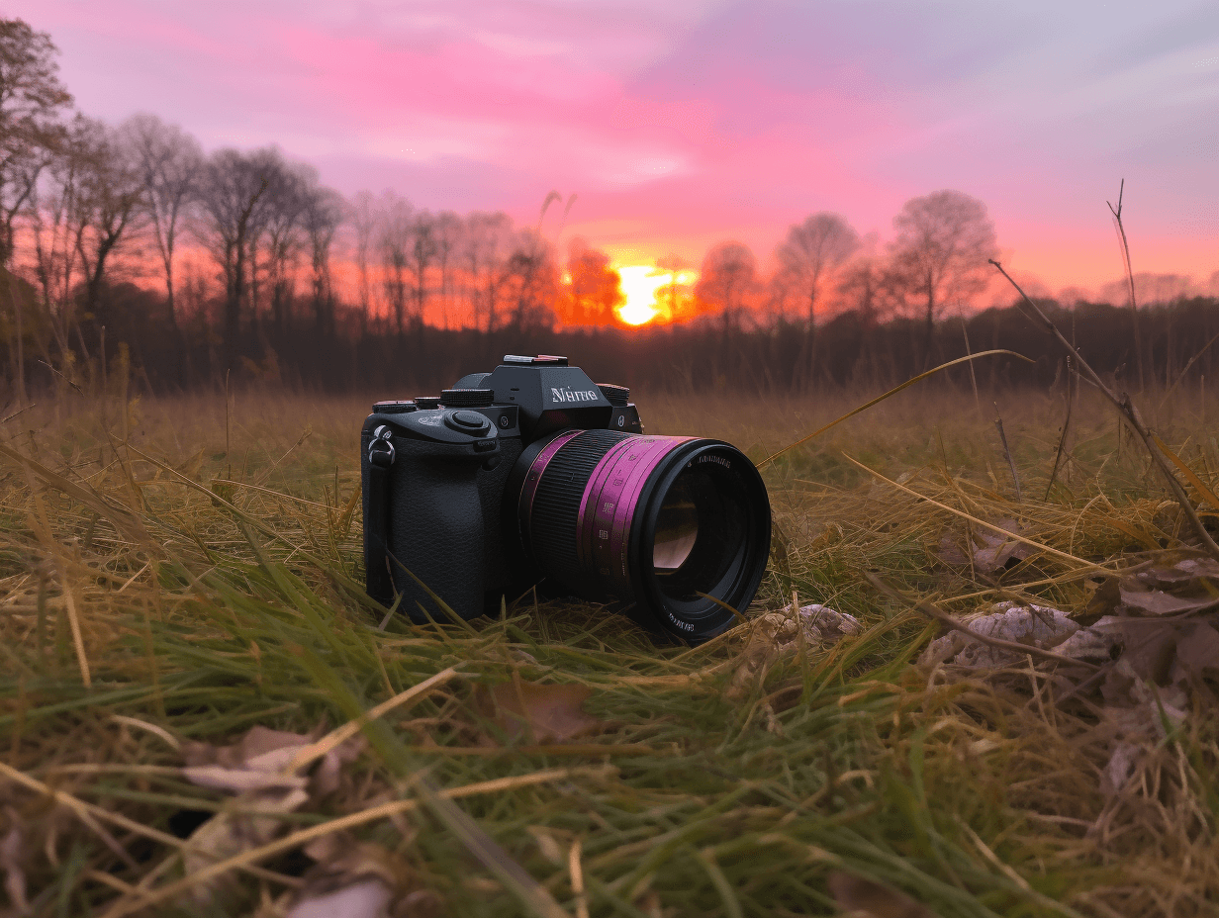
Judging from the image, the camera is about 181 mm long.
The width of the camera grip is 40 mm.
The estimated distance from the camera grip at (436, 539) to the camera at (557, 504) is 54 mm.
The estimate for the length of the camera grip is 69 mm.
